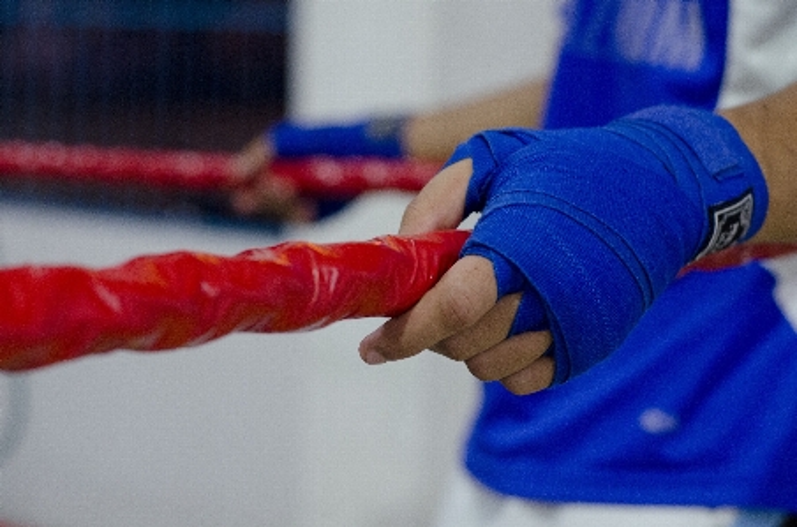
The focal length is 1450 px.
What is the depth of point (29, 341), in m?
0.57
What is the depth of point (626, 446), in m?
1.04
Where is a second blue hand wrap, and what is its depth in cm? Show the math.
Location: (605, 217)
Edges: (464, 252), (753, 157)
Apparent size = √((753 − 464)² + (252 − 157)²) = 304 px
Real size ≈ 15.0 cm
Depth = focal length × real size / apparent size = 1450 × 15.0 / 304 = 71.5 cm
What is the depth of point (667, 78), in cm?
99.7
